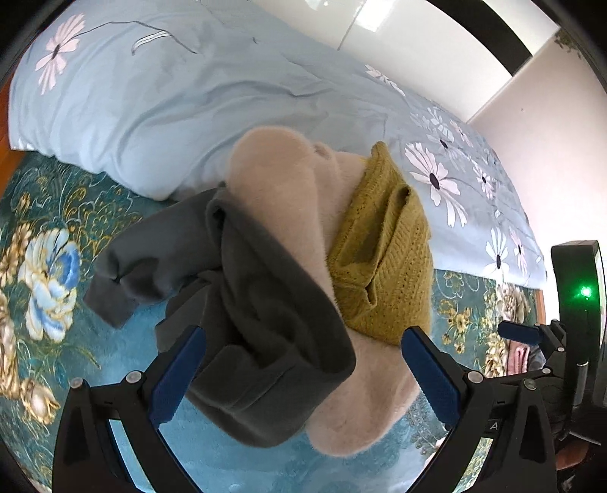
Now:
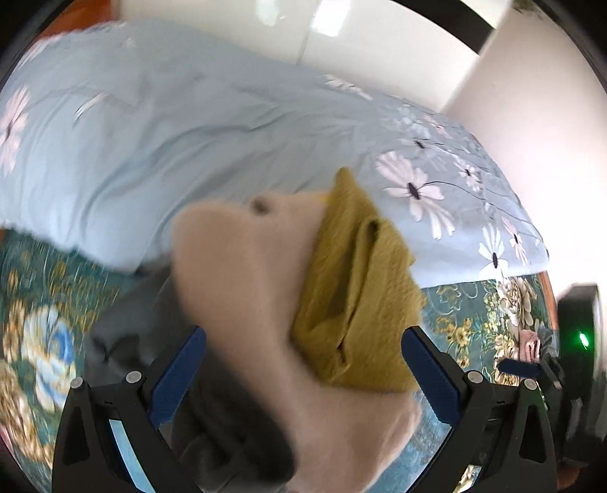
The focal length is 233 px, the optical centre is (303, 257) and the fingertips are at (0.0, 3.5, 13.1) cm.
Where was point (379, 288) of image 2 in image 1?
[403, 246]
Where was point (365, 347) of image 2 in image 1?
[386, 297]
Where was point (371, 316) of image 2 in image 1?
[395, 269]
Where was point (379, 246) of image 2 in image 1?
[406, 211]
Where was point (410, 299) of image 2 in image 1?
[427, 265]
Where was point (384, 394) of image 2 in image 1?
[395, 348]
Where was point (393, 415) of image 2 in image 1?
[403, 368]
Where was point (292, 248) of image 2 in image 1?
[335, 192]
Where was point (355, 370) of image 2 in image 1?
[375, 317]
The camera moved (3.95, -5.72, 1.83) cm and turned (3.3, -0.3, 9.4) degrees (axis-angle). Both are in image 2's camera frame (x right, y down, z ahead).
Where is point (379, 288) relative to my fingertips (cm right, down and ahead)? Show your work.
Same point in image 1: (403, 246)
Lens distortion: too large to triangulate
Depth by eye ≈ 27.5 cm
Right of the camera ≈ 9.4 cm
Down from the camera ≈ 3.8 cm
Offset = (right, down, depth) - fingertips = (9.4, 3.8, 27.5) - (0.0, 3.5, 13.1) = (9.4, 0.3, 14.4) cm
Would closing now pinch that exact spot? no
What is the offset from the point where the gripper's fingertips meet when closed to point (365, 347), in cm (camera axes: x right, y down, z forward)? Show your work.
Same point in image 1: (386, 297)
Lens distortion: too large to triangulate
Depth by eye ≈ 24.5 cm
Right of the camera ≈ 7.1 cm
Down from the camera ≈ 10.3 cm
Offset = (right, down, depth) - fingertips = (7.1, 10.3, 24.5) - (0.0, 3.5, 13.1) = (7.1, 6.8, 11.4) cm
Would closing now pinch that exact spot? no
